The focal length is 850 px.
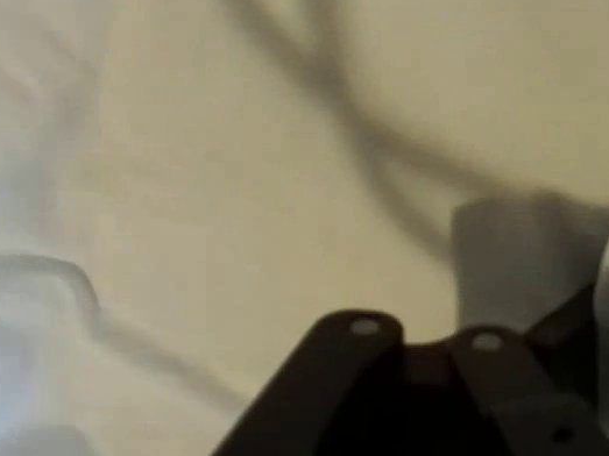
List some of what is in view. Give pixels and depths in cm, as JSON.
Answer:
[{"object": "cloth", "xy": [281, 62], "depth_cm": 17.7}]

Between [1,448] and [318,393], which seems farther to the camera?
[1,448]

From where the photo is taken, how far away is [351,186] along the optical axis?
0.599 feet

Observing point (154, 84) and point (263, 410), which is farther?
point (154, 84)

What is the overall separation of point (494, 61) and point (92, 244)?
4.01 inches

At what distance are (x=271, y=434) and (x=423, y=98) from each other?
0.084 m

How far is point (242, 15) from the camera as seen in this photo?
176mm

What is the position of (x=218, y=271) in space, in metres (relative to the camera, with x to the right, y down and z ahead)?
(-0.019, 0.010, 0.200)

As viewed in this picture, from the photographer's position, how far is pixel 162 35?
0.599 feet

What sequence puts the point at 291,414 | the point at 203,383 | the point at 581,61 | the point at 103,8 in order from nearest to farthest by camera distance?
the point at 291,414
the point at 581,61
the point at 103,8
the point at 203,383

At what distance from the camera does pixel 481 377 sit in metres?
0.116

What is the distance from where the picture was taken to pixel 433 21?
0.534 ft

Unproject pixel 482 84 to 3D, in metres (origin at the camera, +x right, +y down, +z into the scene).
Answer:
(0.035, -0.028, 0.164)

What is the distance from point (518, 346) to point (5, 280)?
138mm

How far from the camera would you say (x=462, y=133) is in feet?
0.552

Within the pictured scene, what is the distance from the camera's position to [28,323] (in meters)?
0.222

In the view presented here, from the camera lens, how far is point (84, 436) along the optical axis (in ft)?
0.747

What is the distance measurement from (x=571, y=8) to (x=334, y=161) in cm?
5.9
